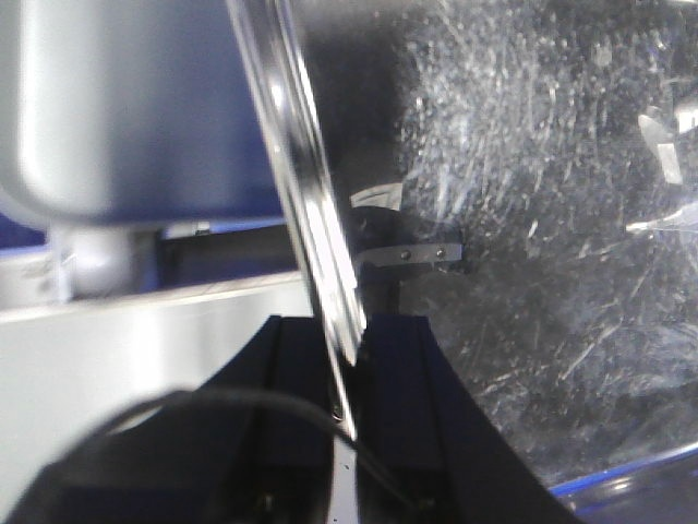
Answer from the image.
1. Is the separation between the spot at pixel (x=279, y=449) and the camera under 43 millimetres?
No.
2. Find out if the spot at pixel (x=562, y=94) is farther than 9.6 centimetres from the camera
Yes.
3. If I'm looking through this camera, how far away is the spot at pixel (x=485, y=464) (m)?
Roughly 0.070 metres.
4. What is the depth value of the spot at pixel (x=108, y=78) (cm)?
Roughly 19.3 centimetres.
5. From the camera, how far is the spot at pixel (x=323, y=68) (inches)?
Roughly 6.3 inches.
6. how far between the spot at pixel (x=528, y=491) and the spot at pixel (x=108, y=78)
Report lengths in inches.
Roughly 7.3 inches.
